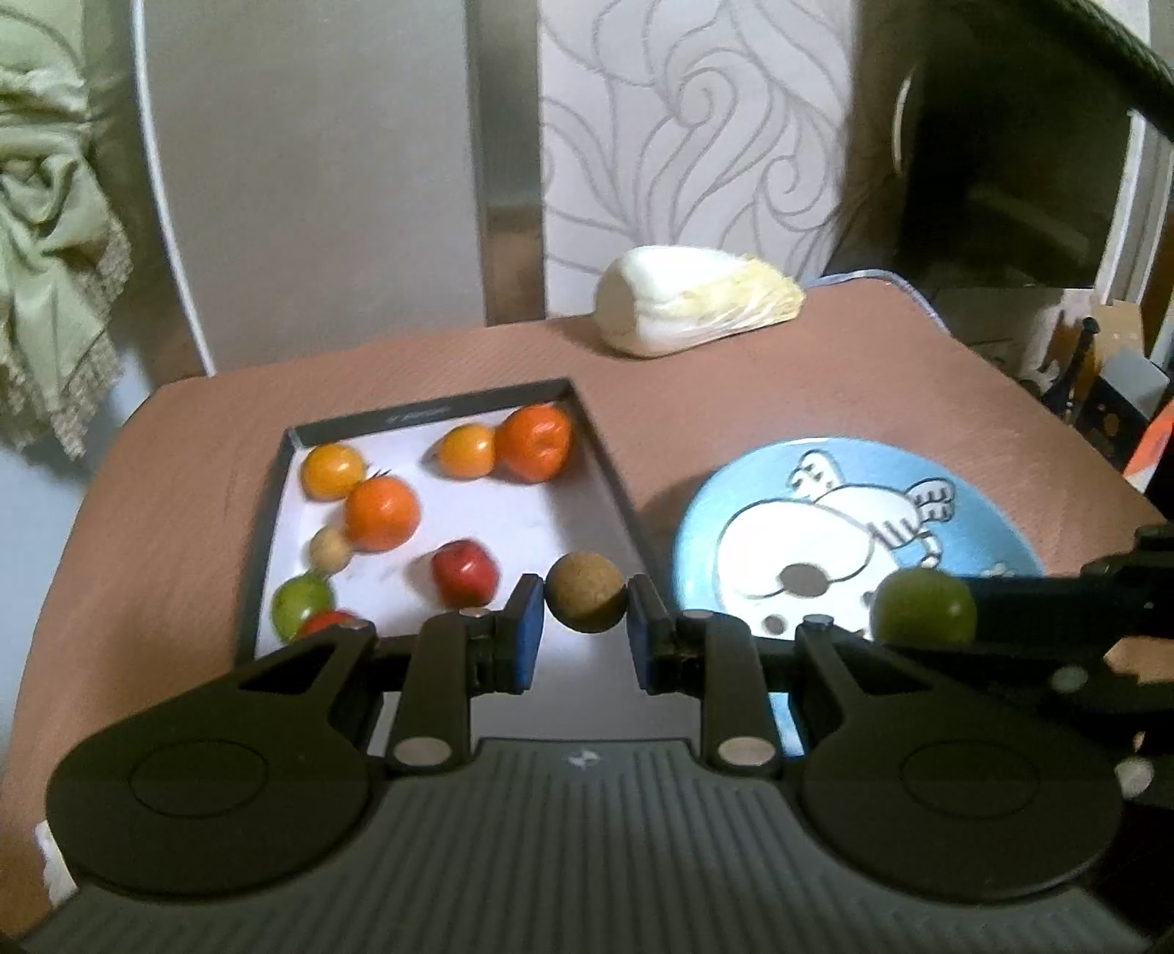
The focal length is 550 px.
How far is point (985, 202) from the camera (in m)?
0.576
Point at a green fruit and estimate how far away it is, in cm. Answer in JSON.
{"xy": [919, 604], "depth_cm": 10.1}
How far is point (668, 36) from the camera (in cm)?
42.6
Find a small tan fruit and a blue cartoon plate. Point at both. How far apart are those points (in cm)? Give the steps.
Small tan fruit: pixel (585, 588), depth: about 14.5 cm
Blue cartoon plate: pixel (797, 528), depth: about 27.3 cm
Offset in the image plane: about 11.1 cm
Depth offset = 27.3 - 14.5 = 12.8 cm
Total distance = sqrt(offset in the image plane^2 + depth offset^2) = sqrt(11.1^2 + 12.8^2) = 16.9 cm
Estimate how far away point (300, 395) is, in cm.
38.5
